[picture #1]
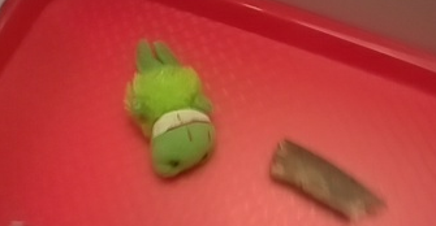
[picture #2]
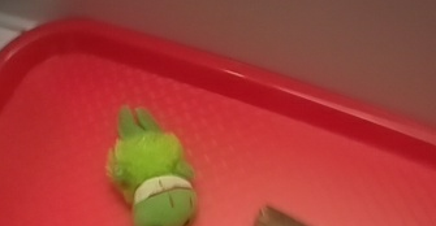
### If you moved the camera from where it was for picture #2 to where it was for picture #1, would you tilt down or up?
down

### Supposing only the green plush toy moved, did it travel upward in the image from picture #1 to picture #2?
no

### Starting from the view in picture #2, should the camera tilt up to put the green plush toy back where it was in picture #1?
no

